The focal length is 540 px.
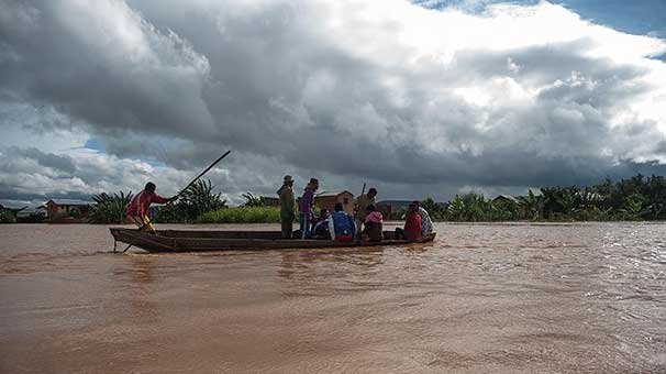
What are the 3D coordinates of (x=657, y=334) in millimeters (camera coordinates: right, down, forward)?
(2212, 1007, 3686)

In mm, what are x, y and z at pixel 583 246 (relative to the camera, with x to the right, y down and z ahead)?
(5498, 1317, 11898)

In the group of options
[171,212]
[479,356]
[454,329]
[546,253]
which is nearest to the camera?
[479,356]

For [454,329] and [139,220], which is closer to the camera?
[454,329]

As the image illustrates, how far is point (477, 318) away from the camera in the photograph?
4227 millimetres

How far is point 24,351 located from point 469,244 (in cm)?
1107

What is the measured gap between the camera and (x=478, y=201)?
113 ft

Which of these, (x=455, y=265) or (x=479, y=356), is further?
(x=455, y=265)

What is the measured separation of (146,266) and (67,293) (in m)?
2.75

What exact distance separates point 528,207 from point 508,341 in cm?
3163

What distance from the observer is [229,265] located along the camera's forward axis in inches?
329

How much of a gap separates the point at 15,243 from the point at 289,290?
1072 cm

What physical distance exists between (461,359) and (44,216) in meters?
36.7

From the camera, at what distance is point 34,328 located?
12.6 feet

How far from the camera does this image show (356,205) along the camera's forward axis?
13766 mm

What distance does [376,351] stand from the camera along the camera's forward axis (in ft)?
10.6

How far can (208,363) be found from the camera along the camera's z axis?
300 cm

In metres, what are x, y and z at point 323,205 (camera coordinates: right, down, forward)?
(-0.66, 1.29, 38.38)

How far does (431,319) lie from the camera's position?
417 centimetres

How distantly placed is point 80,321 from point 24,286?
245cm

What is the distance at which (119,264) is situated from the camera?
27.9 ft

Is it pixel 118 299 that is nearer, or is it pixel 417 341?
pixel 417 341

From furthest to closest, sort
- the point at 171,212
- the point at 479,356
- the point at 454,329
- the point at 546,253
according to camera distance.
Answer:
the point at 171,212
the point at 546,253
the point at 454,329
the point at 479,356
